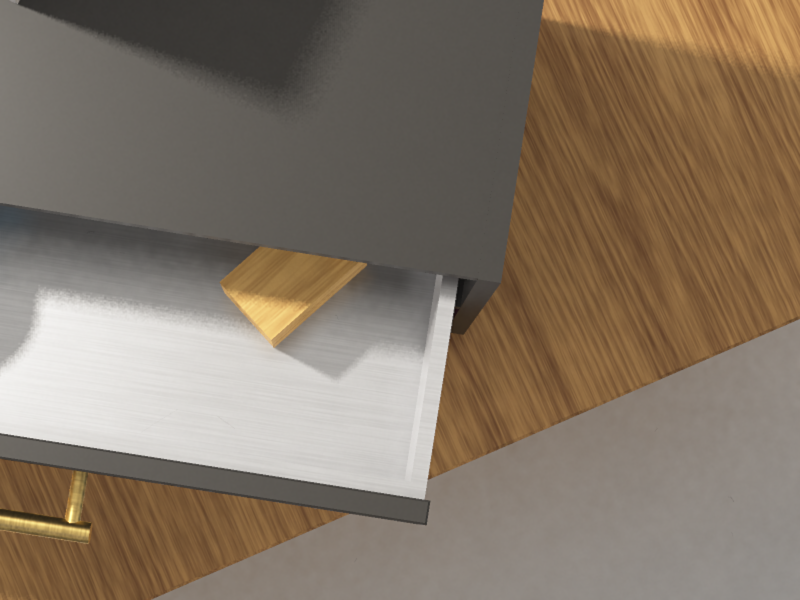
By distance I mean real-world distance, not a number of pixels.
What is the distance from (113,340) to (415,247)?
0.723ft

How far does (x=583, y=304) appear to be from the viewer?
141.9 centimetres

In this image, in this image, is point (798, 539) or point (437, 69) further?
point (798, 539)

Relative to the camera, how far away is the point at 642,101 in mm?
1432

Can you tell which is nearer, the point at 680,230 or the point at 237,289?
the point at 237,289

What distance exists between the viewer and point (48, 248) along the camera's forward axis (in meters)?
1.245

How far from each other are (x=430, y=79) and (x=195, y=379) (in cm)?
23.6

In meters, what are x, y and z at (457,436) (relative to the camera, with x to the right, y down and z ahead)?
(0.035, 0.084, 1.410)

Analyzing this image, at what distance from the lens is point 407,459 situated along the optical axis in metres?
1.240

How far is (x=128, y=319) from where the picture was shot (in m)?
1.243

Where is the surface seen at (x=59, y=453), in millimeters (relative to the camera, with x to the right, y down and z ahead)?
(-163, 73, 1099)

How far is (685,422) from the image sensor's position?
204.0cm

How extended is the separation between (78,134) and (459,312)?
0.271 m

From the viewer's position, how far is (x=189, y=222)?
1098mm

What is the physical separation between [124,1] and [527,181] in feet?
1.276

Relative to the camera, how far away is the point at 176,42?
1.106 meters

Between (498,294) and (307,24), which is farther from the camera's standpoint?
(498,294)
